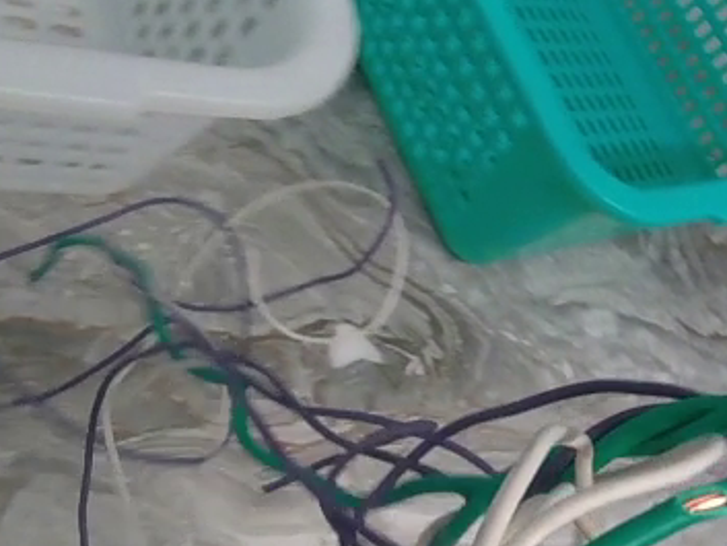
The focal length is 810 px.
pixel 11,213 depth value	10.7 in
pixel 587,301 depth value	14.7 in
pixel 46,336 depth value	10.1 in
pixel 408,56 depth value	13.0 in
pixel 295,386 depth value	11.3 in
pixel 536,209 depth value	11.3 in
